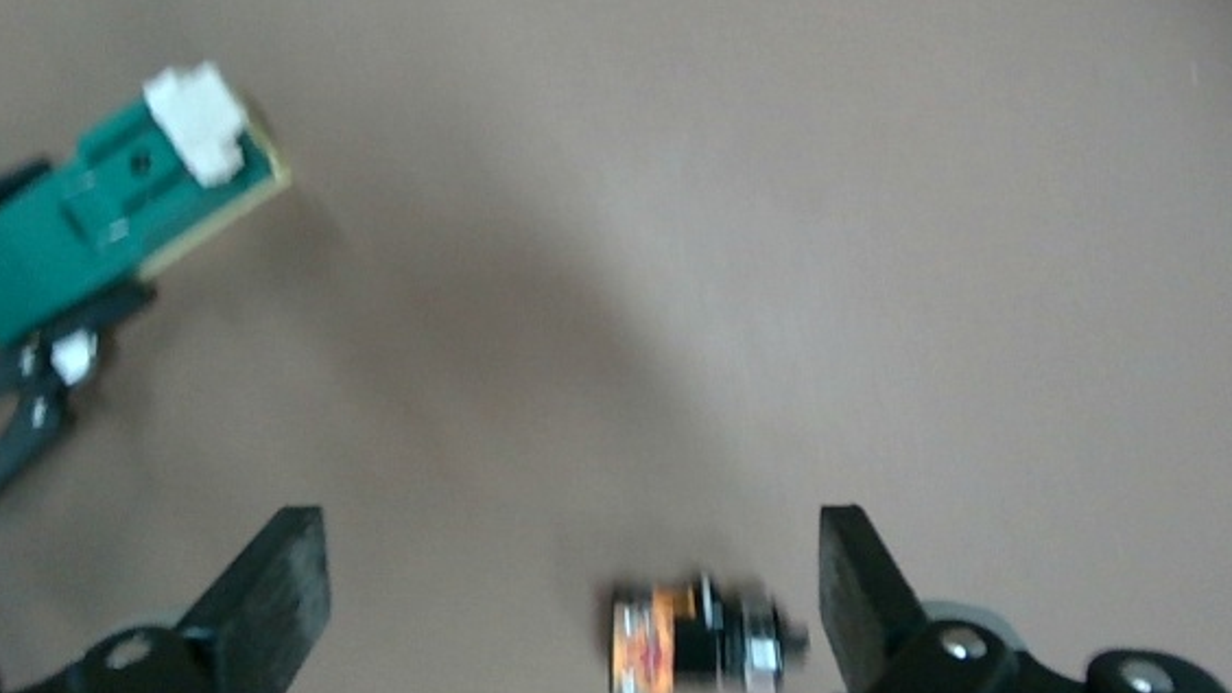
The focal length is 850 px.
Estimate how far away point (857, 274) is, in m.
0.350
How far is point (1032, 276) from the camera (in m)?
0.352
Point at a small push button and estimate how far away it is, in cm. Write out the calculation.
Position in the image: (691, 643)
Endpoints: (608, 647), (804, 630)
Size in the image = √((804 - 608)² + (647 - 630)²) = 197 px
Actual size ≈ 7.6 cm
Depth = focal length · actual size / size in the image = 850 · 7.6 / 197 = 32.8 cm
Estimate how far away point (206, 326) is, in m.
0.342
